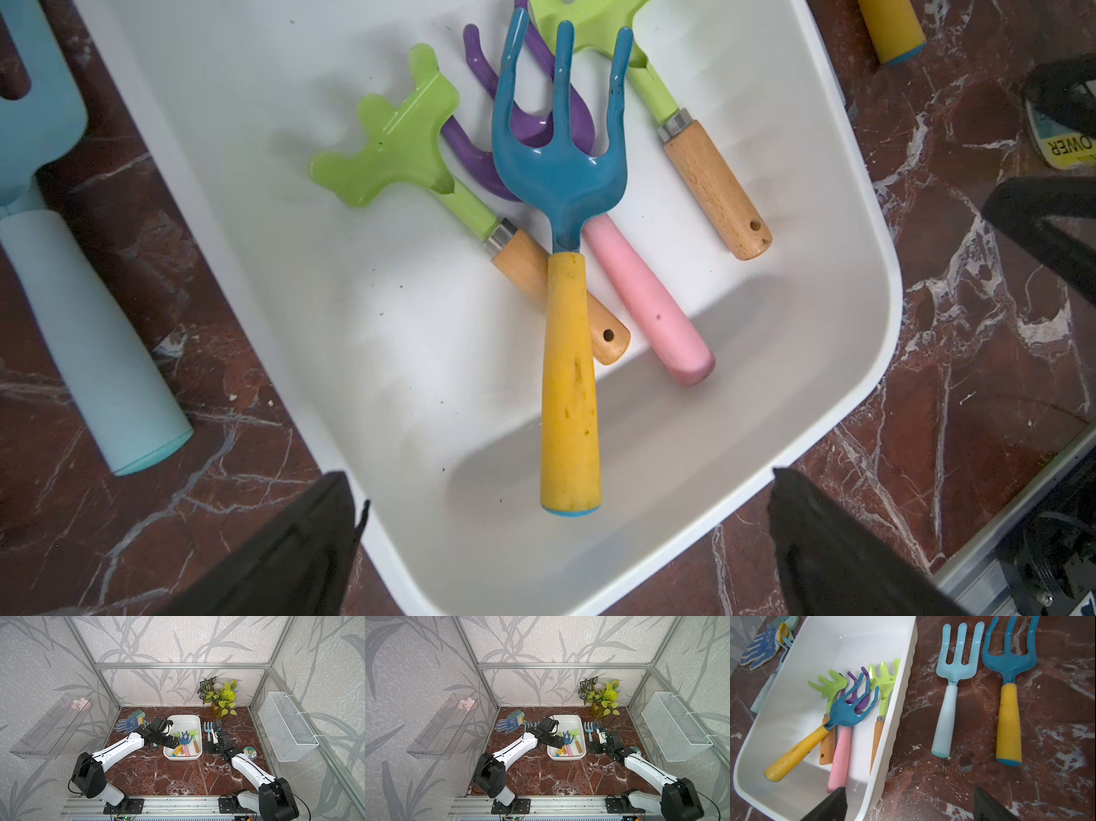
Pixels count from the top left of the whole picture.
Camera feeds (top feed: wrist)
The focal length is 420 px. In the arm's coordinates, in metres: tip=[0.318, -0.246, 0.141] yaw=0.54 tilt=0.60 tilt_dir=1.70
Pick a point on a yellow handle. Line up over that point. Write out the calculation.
Yellow handle: at (565, 336)
Going straight down, the gripper lands at: (495, 376)
Error right in the image ≈ 0.026 m
Error up in the image ≈ 0.023 m
Image right, in the arm's axes = (cos(yaw), sin(yaw)) = (cos(0.54), sin(0.54)) = (0.858, 0.514)
Image up, in the arm's axes = (-sin(yaw), cos(yaw)) = (-0.514, 0.858)
Move = error right · image right + error up · image up = 0.026 · (0.858, 0.514) + 0.023 · (-0.514, 0.858) = (0.010, 0.033) m
Goal = tip + move = (0.318, -0.246) + (0.010, 0.033) = (0.328, -0.213) m
Distance to move = √(0.010² + 0.033²) = 0.034 m
Lined up before moving (within 0.02 m)? 0.034 ≥ 0.02, so no
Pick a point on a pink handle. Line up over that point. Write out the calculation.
Pink handle: at (643, 303)
Going straight down, the gripper lands at: (495, 376)
Error right in the image ≈ 0.074 m
Error up in the image ≈ 0.035 m
Image right, in the arm's axes = (cos(yaw), sin(yaw)) = (cos(0.54), sin(0.54)) = (0.858, 0.514)
Image up, in the arm's axes = (-sin(yaw), cos(yaw)) = (-0.514, 0.858)
Move = error right · image right + error up · image up = 0.074 · (0.858, 0.514) + 0.035 · (-0.514, 0.858) = (0.046, 0.068) m
Goal = tip + move = (0.318, -0.246) + (0.046, 0.068) = (0.364, -0.178) m
Distance to move = √(0.046² + 0.068²) = 0.082 m
Lined up before moving (within 0.02 m)? 0.082 ≥ 0.02, so no
